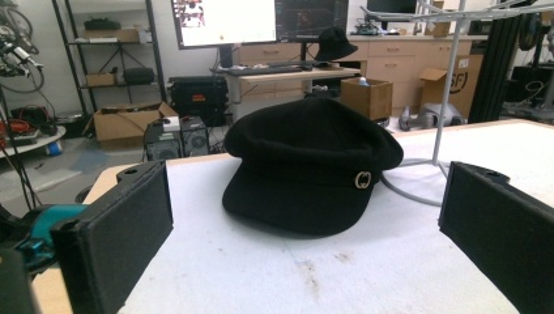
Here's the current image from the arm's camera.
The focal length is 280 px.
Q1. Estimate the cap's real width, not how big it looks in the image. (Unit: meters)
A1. 0.186 m

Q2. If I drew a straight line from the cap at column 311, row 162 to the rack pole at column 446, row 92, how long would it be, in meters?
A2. 0.195 m

